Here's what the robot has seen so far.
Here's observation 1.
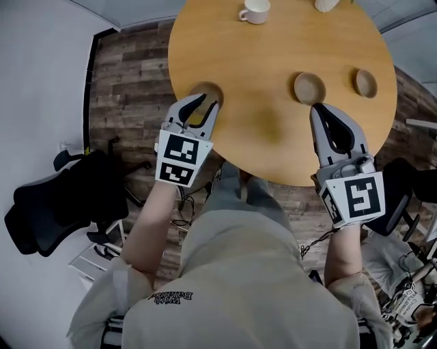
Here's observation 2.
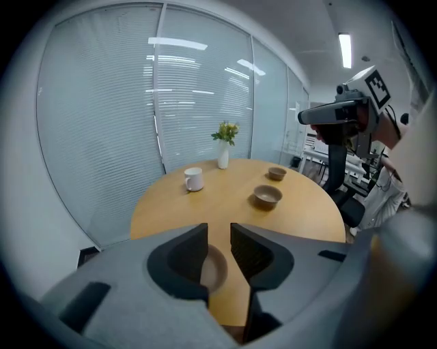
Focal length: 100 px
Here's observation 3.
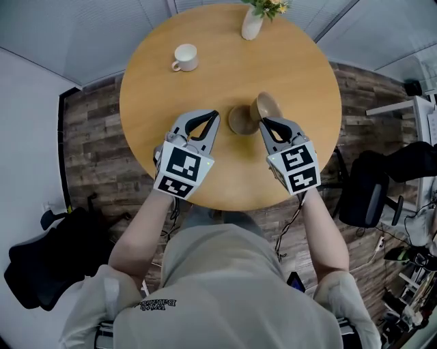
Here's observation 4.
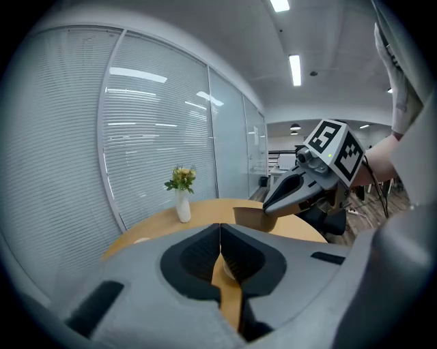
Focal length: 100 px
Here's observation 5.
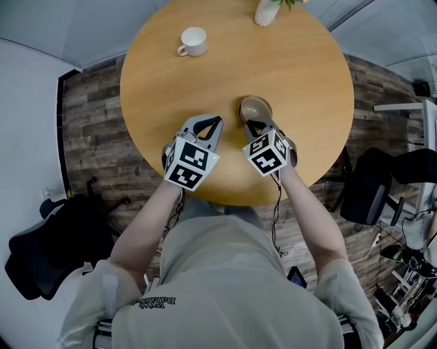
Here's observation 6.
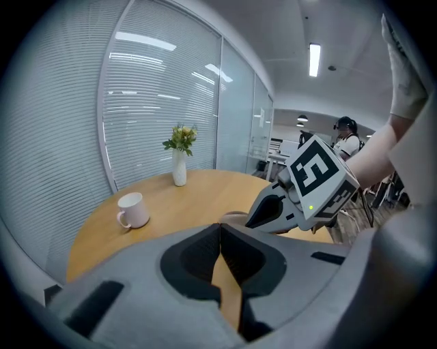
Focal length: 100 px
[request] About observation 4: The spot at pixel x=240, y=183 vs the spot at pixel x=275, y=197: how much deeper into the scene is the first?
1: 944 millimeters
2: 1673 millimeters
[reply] 2: 1673 millimeters
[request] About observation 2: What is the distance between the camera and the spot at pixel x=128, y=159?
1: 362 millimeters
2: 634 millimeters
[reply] 2: 634 millimeters
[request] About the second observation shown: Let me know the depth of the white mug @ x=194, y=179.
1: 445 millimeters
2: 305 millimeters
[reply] 1: 445 millimeters
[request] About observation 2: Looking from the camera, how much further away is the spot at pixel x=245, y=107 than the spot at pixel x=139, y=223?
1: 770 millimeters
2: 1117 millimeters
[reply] 1: 770 millimeters
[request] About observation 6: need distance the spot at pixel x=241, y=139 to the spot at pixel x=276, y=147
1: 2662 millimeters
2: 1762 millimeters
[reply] 1: 2662 millimeters
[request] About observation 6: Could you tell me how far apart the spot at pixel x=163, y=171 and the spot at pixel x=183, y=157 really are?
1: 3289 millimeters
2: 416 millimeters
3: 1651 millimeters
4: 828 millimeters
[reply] 2: 416 millimeters
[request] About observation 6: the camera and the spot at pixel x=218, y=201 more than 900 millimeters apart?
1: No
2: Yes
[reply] 1: No
